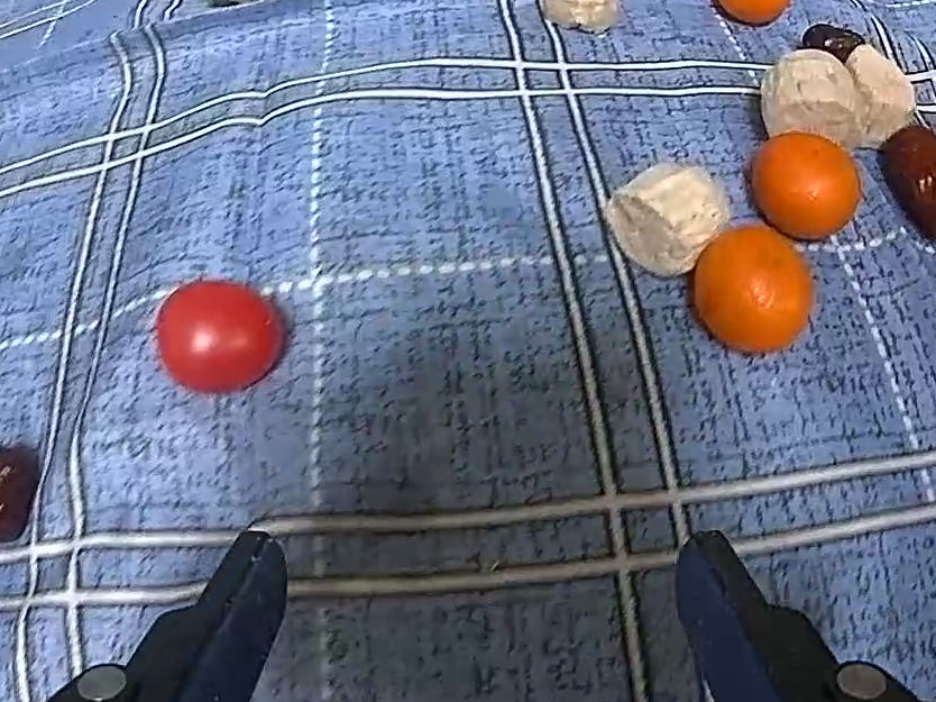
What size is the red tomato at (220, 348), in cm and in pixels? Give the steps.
Real span: about 2.8 cm
Endpoints: (220, 281), (220, 392)
Apparent span = 392 - 281 = 111 px
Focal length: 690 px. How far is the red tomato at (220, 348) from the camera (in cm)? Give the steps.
Distance = focal length * real span / apparent span = 690 * 2.8 / 111 = 17.4 cm
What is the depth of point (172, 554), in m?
0.15
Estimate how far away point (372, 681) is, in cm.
13.9
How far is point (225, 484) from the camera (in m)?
0.16
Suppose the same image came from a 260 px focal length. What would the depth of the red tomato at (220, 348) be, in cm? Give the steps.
Distance = focal length * real span / apparent span = 260 * 2.8 / 111 = 6.6 cm
